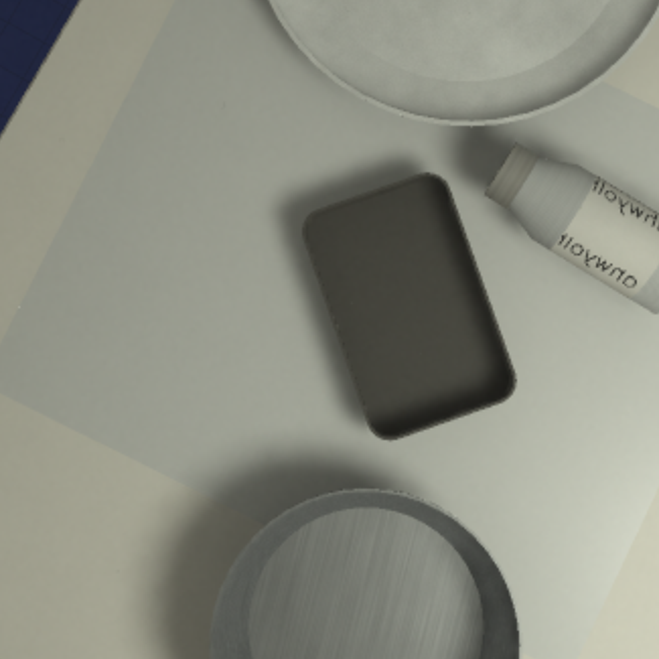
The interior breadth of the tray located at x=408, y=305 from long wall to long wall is 73 millimetres.
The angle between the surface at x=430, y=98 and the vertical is 71 deg.
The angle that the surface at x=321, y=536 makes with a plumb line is 90 deg.
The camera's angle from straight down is 2 deg.
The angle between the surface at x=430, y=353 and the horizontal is 0 deg.
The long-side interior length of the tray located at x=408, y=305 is 115 millimetres.
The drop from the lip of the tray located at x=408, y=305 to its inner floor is 17 millimetres.
